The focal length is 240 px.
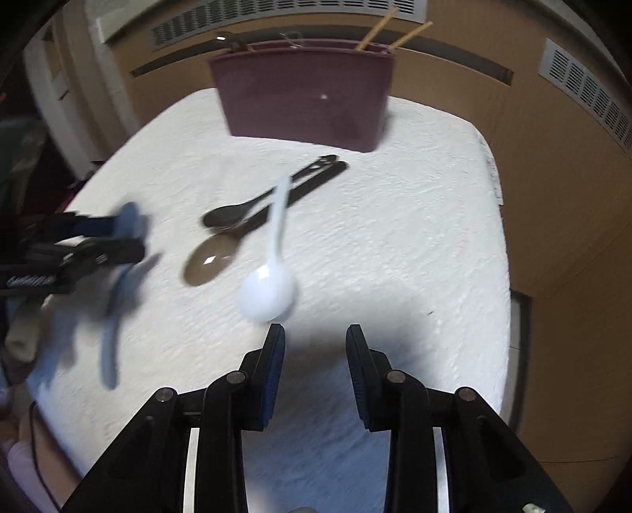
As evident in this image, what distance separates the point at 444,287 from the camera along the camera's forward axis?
145 mm

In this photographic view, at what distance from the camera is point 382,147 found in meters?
0.225

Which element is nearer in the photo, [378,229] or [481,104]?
[378,229]

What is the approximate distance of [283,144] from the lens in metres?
0.232

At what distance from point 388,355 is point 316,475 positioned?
0.079m

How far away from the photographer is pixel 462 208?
0.593 ft

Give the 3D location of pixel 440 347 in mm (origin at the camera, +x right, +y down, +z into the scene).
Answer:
(75, 47, 126)

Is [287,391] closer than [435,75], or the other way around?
[287,391]

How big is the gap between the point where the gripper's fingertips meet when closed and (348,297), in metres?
0.031

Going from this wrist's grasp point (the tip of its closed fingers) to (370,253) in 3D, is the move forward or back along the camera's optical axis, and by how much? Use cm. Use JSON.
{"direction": "forward", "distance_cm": 3.0}

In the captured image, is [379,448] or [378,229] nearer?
[379,448]

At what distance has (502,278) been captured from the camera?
0.146 metres

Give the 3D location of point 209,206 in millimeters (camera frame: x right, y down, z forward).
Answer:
(-89, -52, 188)

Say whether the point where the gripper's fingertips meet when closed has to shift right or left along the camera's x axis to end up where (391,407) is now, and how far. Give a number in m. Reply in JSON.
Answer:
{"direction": "right", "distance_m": 0.023}

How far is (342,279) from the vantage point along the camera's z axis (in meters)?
0.151

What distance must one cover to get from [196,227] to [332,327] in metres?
0.131

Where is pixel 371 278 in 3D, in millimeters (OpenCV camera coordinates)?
(36, 7, 150)

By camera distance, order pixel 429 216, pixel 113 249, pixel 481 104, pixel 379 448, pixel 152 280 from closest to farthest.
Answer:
pixel 379 448, pixel 113 249, pixel 152 280, pixel 429 216, pixel 481 104

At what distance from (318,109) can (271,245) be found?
0.456 feet

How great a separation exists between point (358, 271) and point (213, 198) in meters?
0.138

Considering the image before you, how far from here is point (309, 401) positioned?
0.114 metres

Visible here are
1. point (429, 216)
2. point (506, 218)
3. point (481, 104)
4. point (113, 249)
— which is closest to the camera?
point (113, 249)

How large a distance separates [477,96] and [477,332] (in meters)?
0.370

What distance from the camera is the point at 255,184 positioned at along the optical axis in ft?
0.652

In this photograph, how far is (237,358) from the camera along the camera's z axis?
0.127 metres

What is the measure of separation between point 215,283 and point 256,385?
0.095 m

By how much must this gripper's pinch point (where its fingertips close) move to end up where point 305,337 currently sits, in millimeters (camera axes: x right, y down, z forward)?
(-6, 3, 4)
